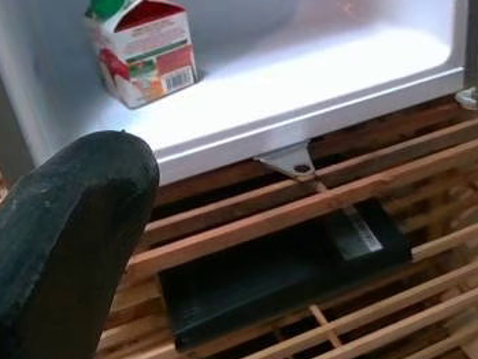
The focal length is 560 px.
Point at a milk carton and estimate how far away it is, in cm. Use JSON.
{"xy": [141, 40], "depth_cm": 45.6}
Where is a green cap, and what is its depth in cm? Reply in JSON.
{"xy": [108, 0], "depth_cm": 45.5}
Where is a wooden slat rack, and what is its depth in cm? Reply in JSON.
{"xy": [391, 332], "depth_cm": 51.8}
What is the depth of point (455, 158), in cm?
44.9
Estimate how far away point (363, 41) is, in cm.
56.0
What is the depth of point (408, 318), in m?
0.537
